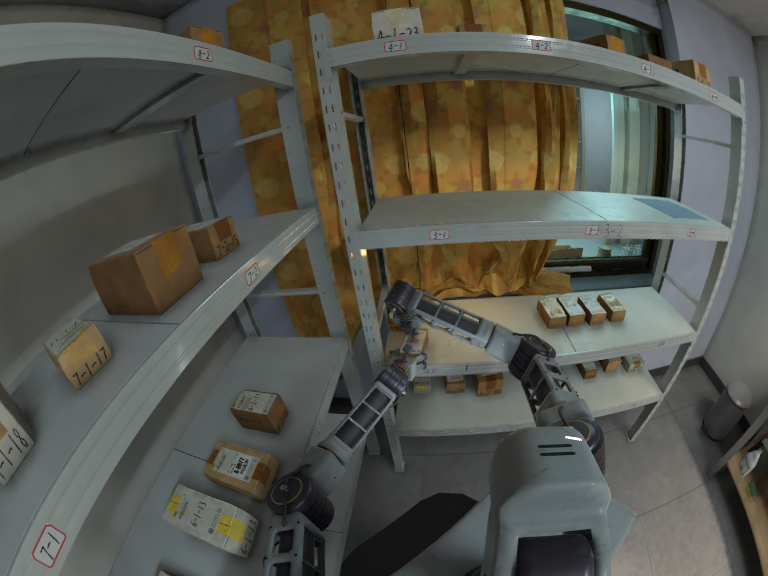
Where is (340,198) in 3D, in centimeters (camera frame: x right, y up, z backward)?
(-11.2, 23.0, -72.6)

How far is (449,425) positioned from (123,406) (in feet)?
3.991

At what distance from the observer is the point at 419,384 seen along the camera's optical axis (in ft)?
4.430

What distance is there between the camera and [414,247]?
134.8 cm

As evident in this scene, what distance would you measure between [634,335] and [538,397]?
78.0cm

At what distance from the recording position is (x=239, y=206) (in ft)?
4.173

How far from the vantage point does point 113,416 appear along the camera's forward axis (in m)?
0.203

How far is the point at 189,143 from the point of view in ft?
2.545

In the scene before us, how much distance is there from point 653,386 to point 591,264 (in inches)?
30.58

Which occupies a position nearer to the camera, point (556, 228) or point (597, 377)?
point (556, 228)

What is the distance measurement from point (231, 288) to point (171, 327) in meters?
0.142

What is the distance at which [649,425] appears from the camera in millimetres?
1200

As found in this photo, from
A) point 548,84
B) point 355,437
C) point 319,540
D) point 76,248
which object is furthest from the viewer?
point 548,84

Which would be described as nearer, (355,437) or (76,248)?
(355,437)

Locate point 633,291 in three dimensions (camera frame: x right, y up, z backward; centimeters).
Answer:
(127.7, -1.8, -112.0)

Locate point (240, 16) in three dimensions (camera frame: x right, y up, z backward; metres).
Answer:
(-0.622, 1.177, -0.769)

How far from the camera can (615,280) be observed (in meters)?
1.269

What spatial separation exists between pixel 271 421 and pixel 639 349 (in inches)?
52.67

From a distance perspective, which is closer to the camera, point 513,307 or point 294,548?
point 294,548

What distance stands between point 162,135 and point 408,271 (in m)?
1.424

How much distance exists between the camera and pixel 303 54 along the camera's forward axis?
0.868m

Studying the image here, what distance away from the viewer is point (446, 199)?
974 mm

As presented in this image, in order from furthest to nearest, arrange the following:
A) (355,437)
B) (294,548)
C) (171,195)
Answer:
1. (171,195)
2. (355,437)
3. (294,548)
